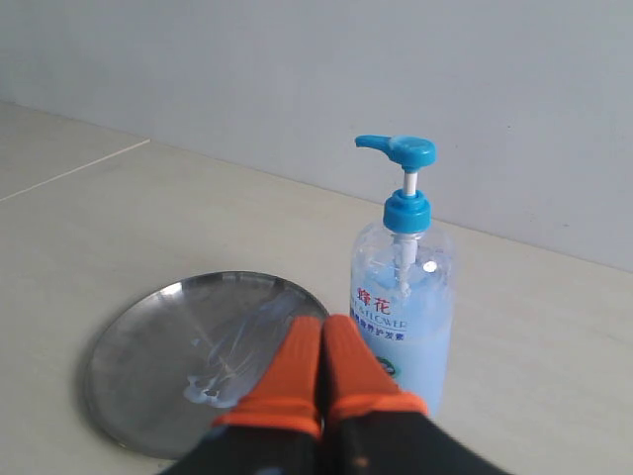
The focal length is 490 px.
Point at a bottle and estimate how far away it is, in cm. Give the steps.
Location: (401, 306)
Edges: (351, 273), (451, 276)
Size in pixels = √((451 - 351)² + (276 - 273)²) = 100 px
Actual size ≈ 7.7 cm
Depth = focal length × actual size / size in pixels = 490 × 7.7 / 100 = 37.7 cm
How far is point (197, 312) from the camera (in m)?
0.587
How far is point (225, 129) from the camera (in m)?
0.926
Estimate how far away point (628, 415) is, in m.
0.448
